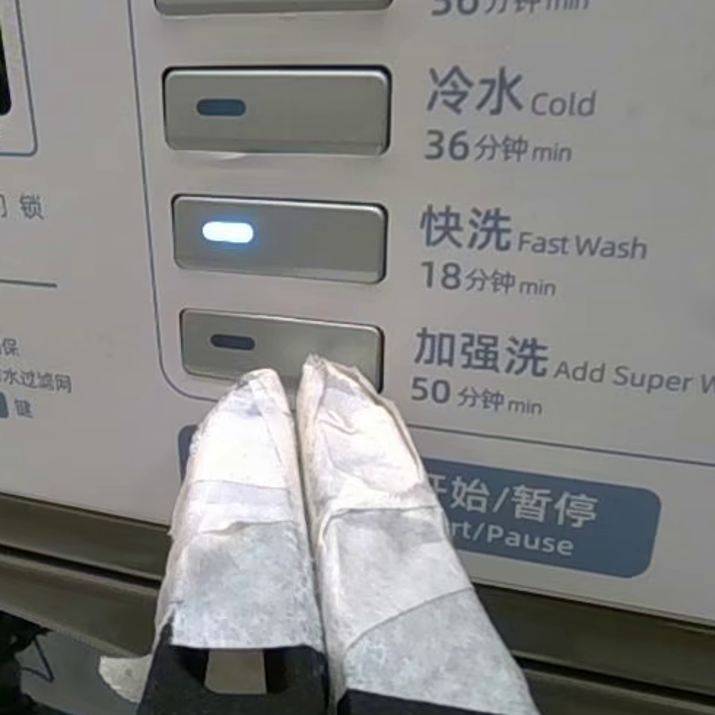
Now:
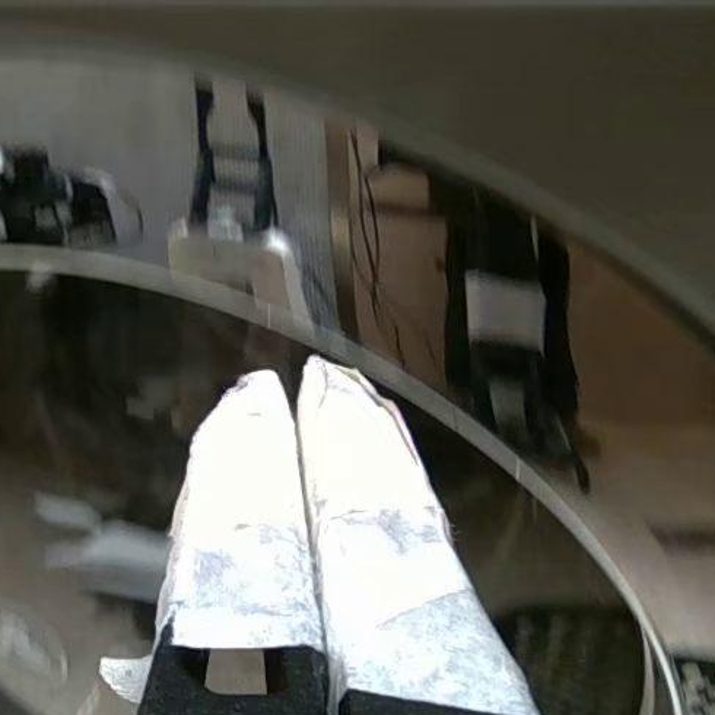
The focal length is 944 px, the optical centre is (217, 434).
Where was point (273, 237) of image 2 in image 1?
out of view
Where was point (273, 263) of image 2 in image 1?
out of view
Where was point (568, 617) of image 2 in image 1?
out of view
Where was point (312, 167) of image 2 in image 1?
out of view
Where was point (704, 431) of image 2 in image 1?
out of view
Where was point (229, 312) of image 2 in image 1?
out of view
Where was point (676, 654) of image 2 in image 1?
out of view
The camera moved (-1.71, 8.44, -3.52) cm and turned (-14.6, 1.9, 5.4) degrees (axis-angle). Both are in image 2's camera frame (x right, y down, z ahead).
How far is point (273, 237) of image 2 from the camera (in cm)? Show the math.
Match in image 1: out of view, so can't triangulate
Depth ≈ 23.2 cm
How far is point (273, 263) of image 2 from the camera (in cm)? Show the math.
Match in image 1: out of view, so can't triangulate
Depth ≈ 23.8 cm
